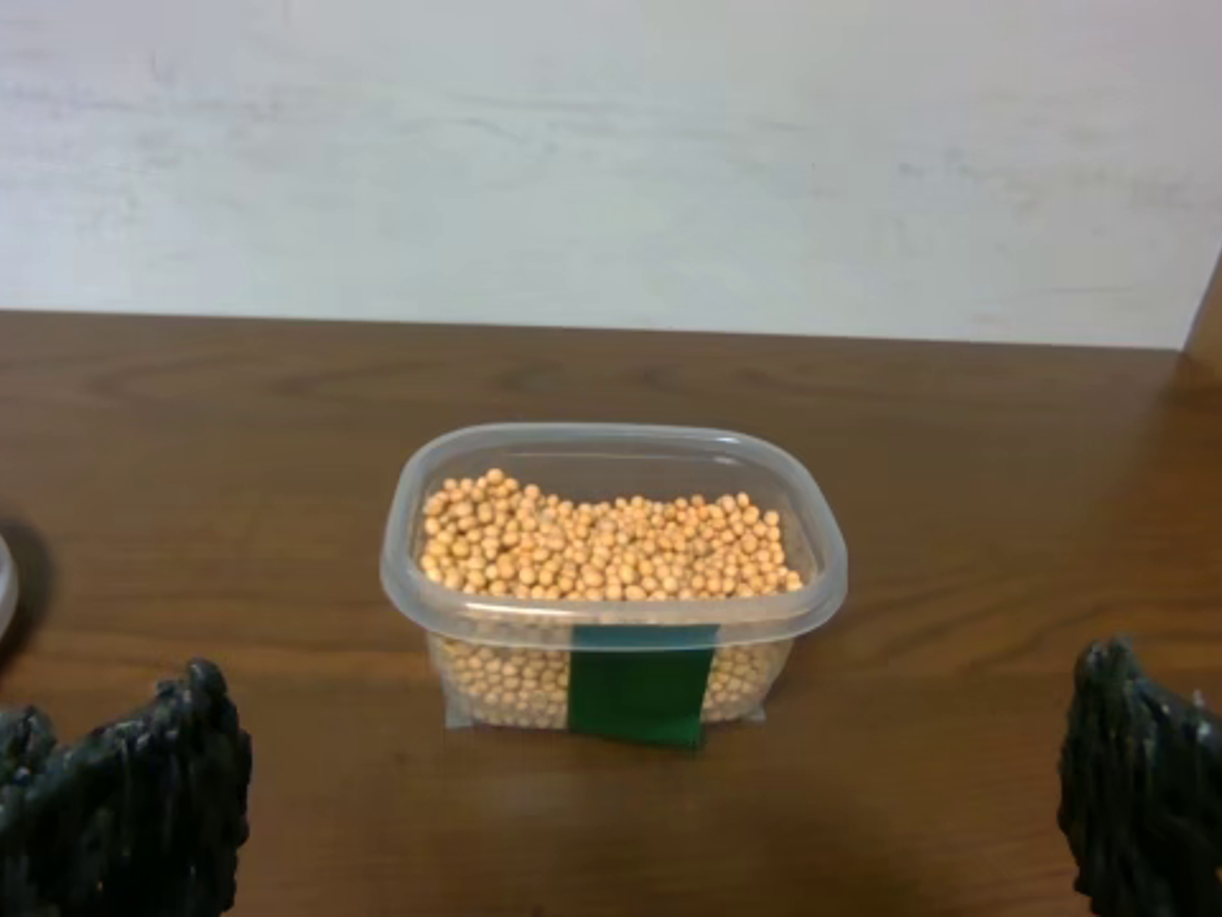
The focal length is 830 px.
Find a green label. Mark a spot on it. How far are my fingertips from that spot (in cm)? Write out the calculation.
Where the fingertips would meet: pixel (634, 757), depth ≈ 9.5 cm
Green label: pixel (635, 689), depth ≈ 27.8 cm
Ahead = object depth − fingertip depth = 27.8 − 9.5 = 18.3 cm
Right of the fingertips ≈ 0.0 cm
Down from the fingertips ≈ 4.4 cm
Straight-line distance = √(ahead² + right² + down²) = √(18.3² + 0.0² + 4.4²) = 18.8 cm
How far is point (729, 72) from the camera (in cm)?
54.3
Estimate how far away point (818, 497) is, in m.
0.316
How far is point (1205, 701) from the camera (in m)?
0.338
